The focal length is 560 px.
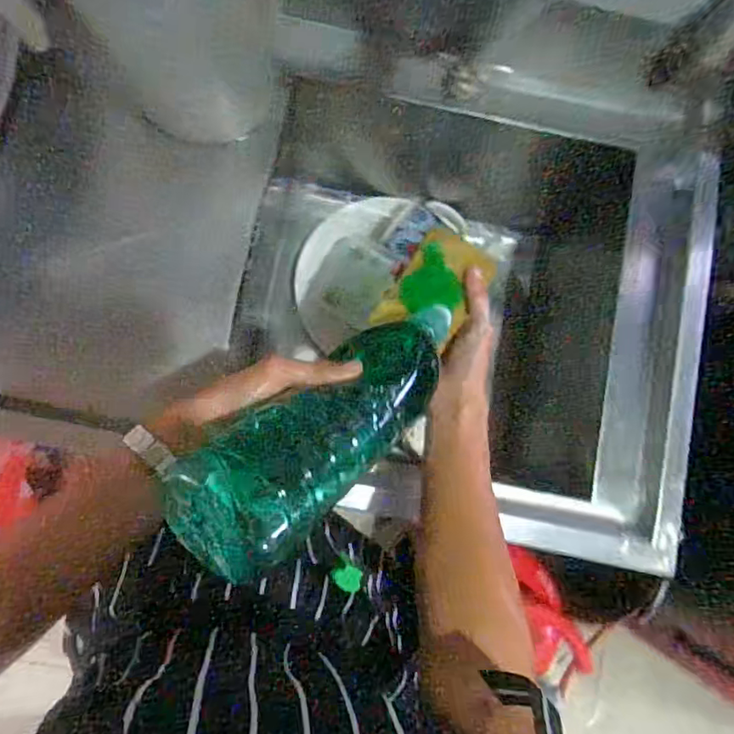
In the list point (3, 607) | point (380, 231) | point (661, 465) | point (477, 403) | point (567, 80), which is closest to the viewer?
point (3, 607)

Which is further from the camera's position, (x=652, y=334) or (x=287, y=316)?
(x=287, y=316)

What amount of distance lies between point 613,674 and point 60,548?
153.3 centimetres

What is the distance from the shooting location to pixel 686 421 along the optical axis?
0.587 metres

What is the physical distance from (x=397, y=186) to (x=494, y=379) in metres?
0.316

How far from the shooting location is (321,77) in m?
0.677

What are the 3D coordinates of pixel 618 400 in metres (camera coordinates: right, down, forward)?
(0.252, 0.034, 0.593)

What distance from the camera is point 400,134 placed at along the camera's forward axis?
75.8 cm

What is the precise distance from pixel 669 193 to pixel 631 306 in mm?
128

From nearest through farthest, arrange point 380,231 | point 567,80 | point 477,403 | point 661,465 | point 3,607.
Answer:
point 3,607 < point 477,403 < point 661,465 < point 567,80 < point 380,231

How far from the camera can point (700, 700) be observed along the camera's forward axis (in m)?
1.352

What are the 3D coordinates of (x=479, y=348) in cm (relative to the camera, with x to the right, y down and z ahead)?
(9.4, -1.6, 49.0)

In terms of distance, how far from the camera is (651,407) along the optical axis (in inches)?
23.41

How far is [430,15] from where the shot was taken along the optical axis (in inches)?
24.52

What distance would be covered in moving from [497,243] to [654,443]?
38.4 cm

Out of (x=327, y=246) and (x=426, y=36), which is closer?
(x=426, y=36)

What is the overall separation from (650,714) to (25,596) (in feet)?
5.280

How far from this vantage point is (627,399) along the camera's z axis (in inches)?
23.40

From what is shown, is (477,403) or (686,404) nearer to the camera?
(477,403)

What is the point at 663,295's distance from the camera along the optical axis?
612 millimetres

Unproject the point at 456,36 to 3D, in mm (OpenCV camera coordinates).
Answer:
(97, -370, 644)

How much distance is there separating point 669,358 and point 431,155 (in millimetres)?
407

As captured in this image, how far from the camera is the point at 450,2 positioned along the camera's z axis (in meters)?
0.612
